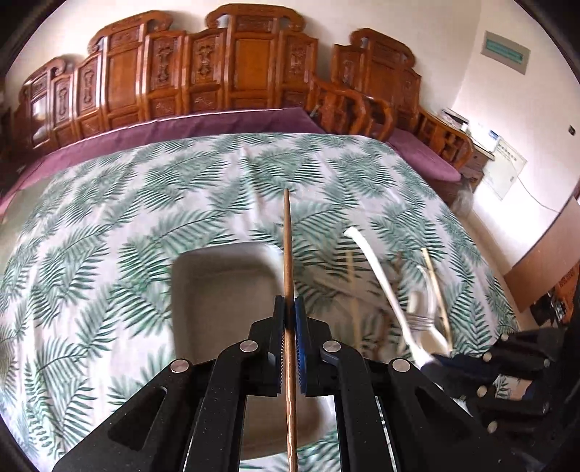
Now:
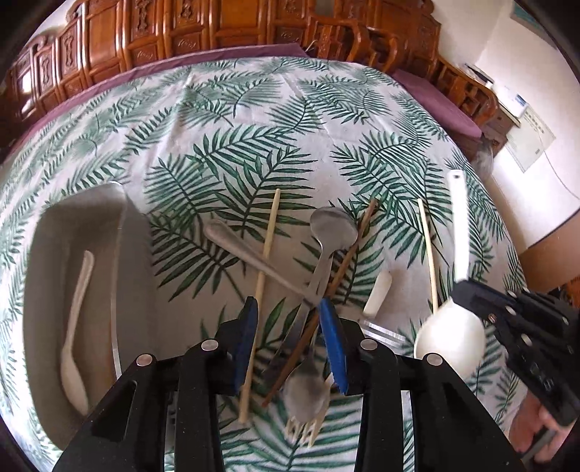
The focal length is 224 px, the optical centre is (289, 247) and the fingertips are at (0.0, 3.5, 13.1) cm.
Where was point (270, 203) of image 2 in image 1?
[346, 258]
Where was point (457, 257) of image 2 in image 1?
[451, 277]
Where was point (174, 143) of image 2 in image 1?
[262, 212]
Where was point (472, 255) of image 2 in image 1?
[459, 277]
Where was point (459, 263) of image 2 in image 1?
[452, 280]
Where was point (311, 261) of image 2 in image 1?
[376, 290]
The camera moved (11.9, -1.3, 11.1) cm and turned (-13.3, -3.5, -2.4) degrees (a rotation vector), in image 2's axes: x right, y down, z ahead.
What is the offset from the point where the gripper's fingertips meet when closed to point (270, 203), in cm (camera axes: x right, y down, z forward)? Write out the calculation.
In image 1: (346, 258)
Lens distortion: small
Corrected for the turn = (346, 258) rotated by (13.3, 3.5, 2.4) degrees = (362, 208)
Parallax in x = 362 - 270 = 92 px
Pixels from centre = 362 - 289 = 73 px
Depth = (focal length × move right - pixels from centre × move ahead) / parallax = (224 × 11.9 - 73 × 11.1) / 92 = (2665.6 - 810.3) / 92 = 1855.3 / 92 = 20.2 cm
Right of the camera = (x - centre x) × depth / focal length = (270 - 289) × 20.2 / 224 = -1.7 cm
Down from the camera = (y - centre y) × depth / focal length = (203 - 247) × 20.2 / 224 = -4.0 cm
Offset = (right, down, depth) - fingertips = (-1.7, -4.0, 20.2) - (0.0, 3.5, 13.1) = (-1.7, -7.5, 7.1) cm
Is that point where the fingertips would close? no
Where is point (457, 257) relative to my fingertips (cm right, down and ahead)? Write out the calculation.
In image 1: (451, 277)
Lens distortion: too large to triangulate
Depth by eye ≈ 12.5 cm
Right of the camera ≈ 11.9 cm
Down from the camera ≈ 0.8 cm
Offset = (right, down, depth) - fingertips = (11.9, 0.8, 12.5) - (0.0, 3.5, 13.1) = (11.9, -2.7, -0.6) cm
Is that point where the fingertips would close? no
